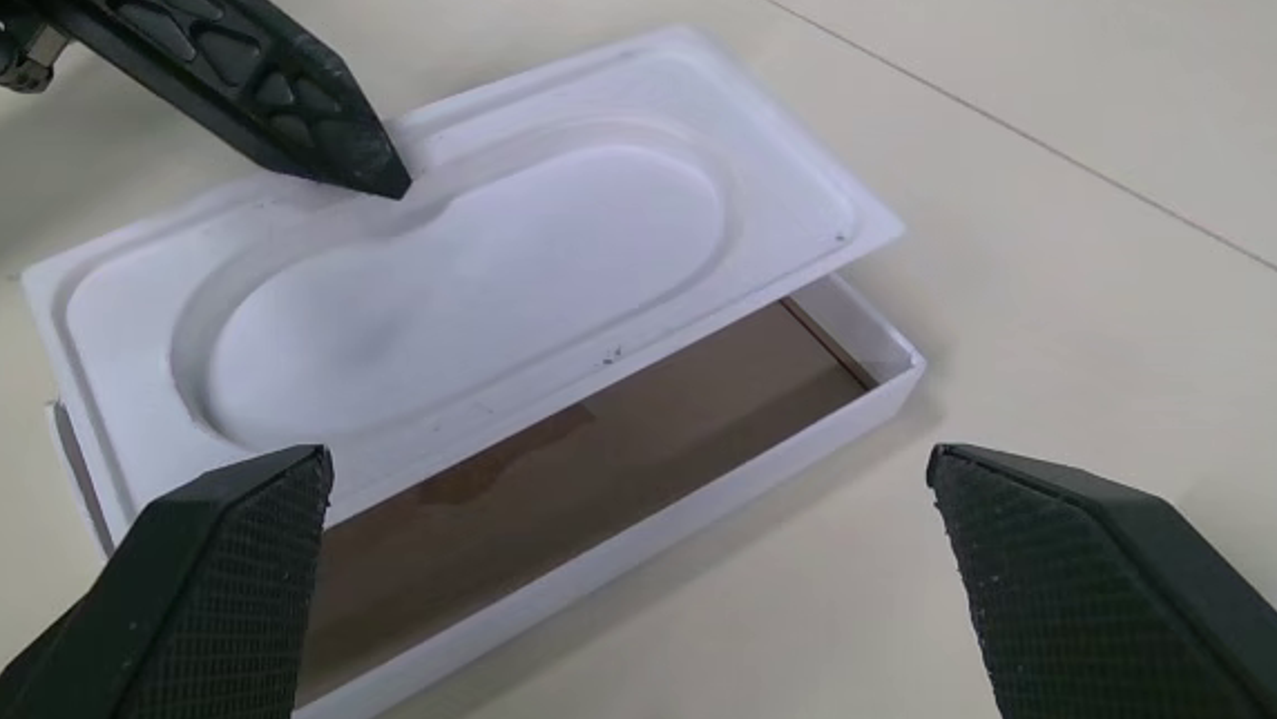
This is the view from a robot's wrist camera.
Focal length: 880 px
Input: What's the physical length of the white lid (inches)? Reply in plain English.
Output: Based on the photo, the length of the white lid is estimated at 6 inches.
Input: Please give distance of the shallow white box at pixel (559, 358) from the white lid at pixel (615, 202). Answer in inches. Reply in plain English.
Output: A straight line from the shallow white box at pixel (559, 358) to the white lid at pixel (615, 202) would be 2 inches long.
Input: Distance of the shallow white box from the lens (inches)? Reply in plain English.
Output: The image puts the shallow white box at a depth of 6 inches.
